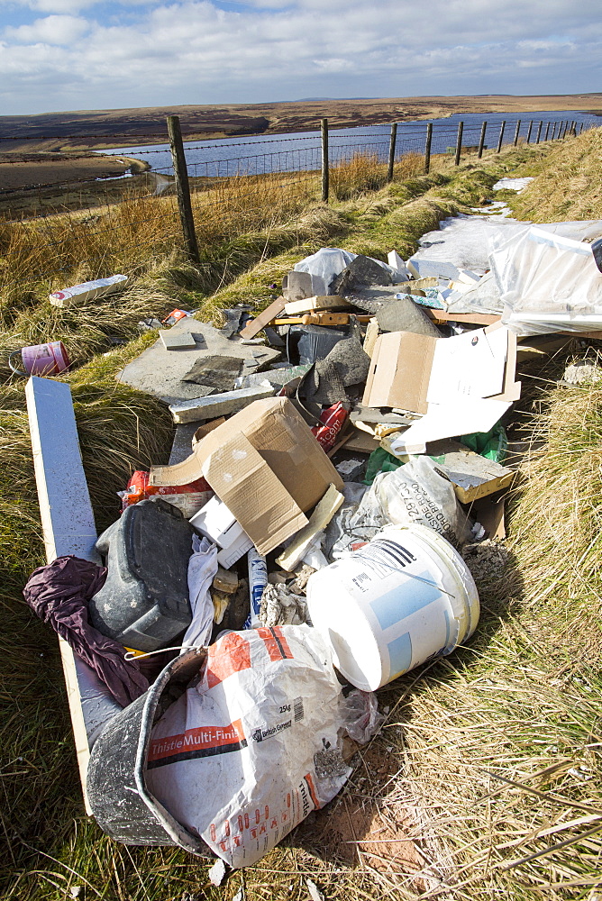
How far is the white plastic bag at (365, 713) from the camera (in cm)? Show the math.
Opposite edges: (362, 691), (362, 744)
Actual size ≈ 21.3 cm
Apparent size = 744 - 691 = 53 px
Focal length ≈ 480 px
Depth = focal length · actual size / apparent size = 480 · 21.3 / 53 = 192.9 cm
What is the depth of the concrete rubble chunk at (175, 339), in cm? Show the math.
Opposite edges: (160, 340), (193, 338)
Actual size ≈ 26.9 cm
Apparent size = √((193 - 160)² + (340 - 338)²) = 33 px
Depth = focal length · actual size / apparent size = 480 · 26.9 / 33 = 391.3 cm
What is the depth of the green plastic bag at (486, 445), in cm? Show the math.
Opposite edges: (460, 442), (502, 426)
Actual size ≈ 27.4 cm
Apparent size = √((502 - 460)² + (442 - 426)²) = 45 px
Depth = focal length · actual size / apparent size = 480 · 27.4 / 45 = 292.3 cm
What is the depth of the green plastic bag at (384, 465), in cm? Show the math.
Opposite edges: (364, 484), (402, 461)
Actual size ≈ 26.9 cm
Apparent size = √((402 - 364)² + (484 - 461)²) = 44 px
Depth = focal length · actual size / apparent size = 480 · 26.9 / 44 = 293.5 cm
